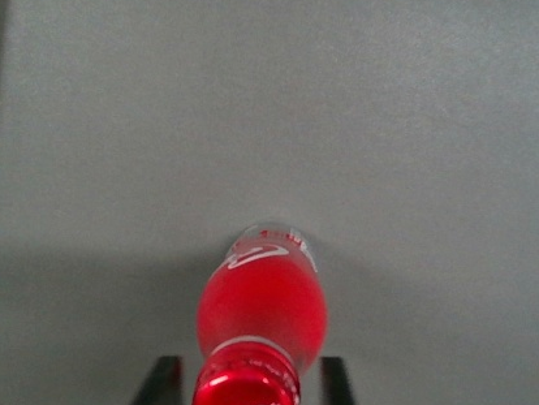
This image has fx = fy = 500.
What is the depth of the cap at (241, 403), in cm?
12.4
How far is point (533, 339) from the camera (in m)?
0.300
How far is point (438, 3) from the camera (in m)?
0.284
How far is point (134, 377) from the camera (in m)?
0.306
